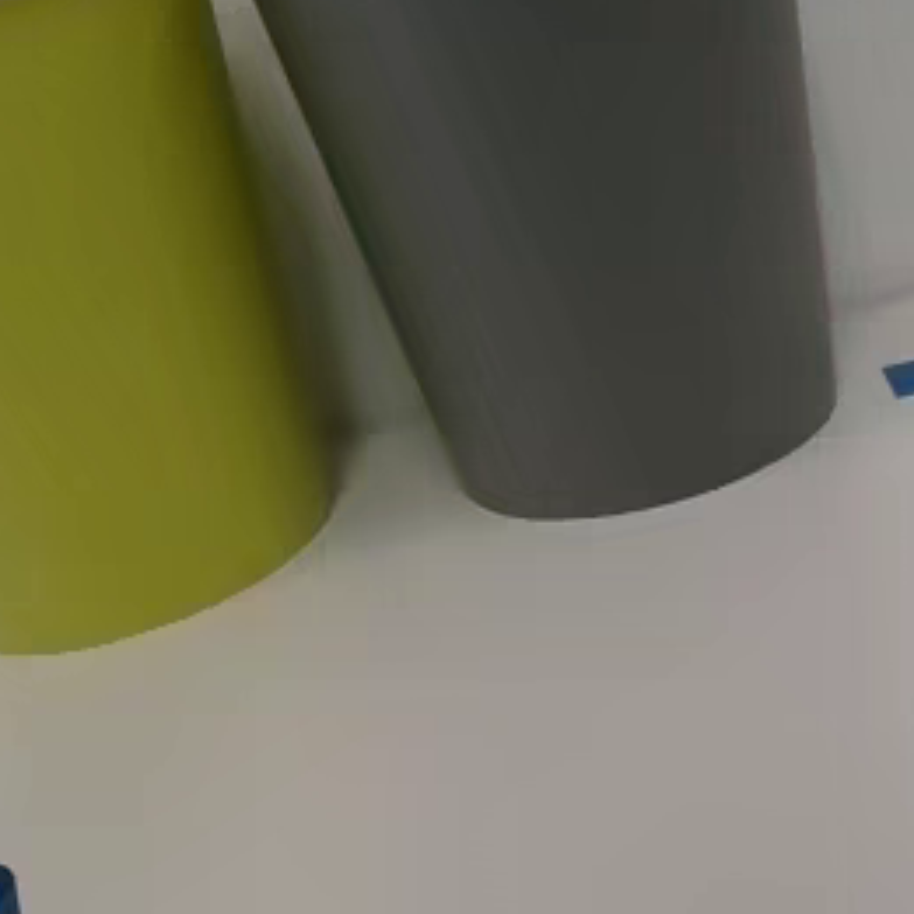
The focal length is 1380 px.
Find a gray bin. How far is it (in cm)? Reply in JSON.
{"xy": [572, 127], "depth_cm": 44.2}
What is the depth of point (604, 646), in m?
0.414
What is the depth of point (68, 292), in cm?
46.9
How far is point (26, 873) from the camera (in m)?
0.381
